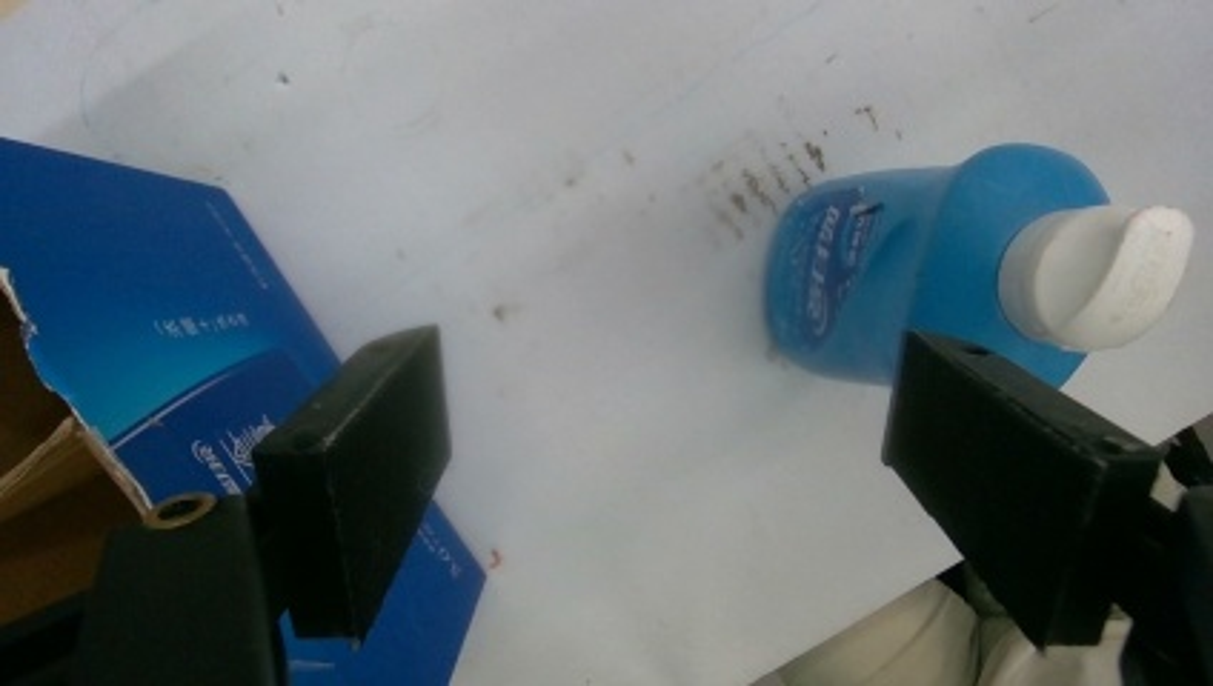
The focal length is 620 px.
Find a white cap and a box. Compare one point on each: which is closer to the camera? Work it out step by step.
White cap: pixel (1097, 258), depth ≈ 13.1 cm
Box: pixel (167, 353), depth ≈ 20.5 cm
Depths: 13.1 < 20.5
Closer to the camera: white cap
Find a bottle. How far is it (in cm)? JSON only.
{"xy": [982, 250], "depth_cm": 15.5}
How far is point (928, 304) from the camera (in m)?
0.17
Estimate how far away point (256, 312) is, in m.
0.27
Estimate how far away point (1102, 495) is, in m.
0.07
